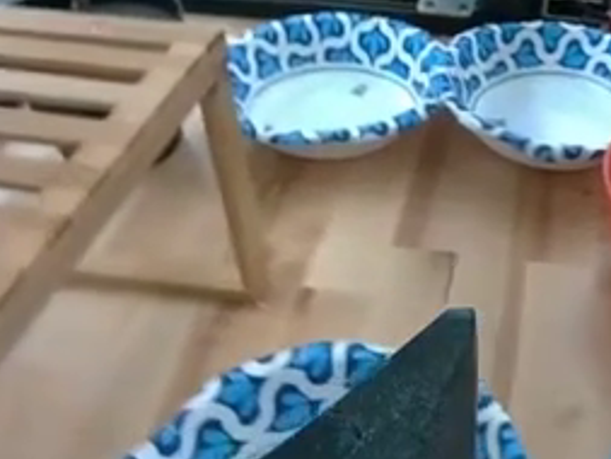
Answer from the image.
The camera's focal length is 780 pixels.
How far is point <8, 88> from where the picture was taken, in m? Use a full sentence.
Point <8, 88> lies at roughly 0.351 metres from the camera.
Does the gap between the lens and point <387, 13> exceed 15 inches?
Yes
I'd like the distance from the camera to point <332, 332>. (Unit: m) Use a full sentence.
The distance from the camera to point <332, 332> is 0.454 metres.
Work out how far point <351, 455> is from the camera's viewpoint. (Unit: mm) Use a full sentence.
The distance from the camera to point <351, 455> is 67 millimetres.
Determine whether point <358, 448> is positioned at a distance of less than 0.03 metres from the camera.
No
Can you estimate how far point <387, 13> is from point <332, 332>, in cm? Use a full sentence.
The vector from point <332, 332> to point <387, 13> has a length of 36.9 centimetres.
